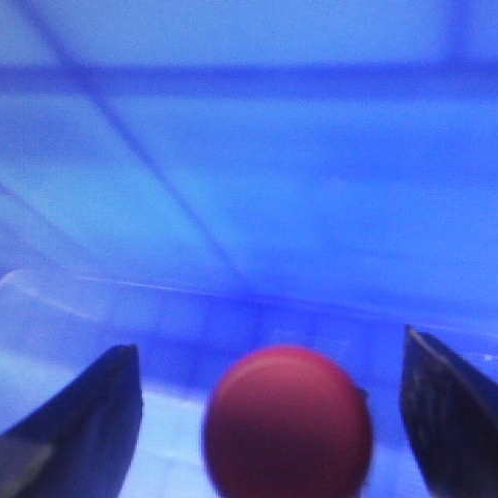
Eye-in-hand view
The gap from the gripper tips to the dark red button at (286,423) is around 1.2cm.
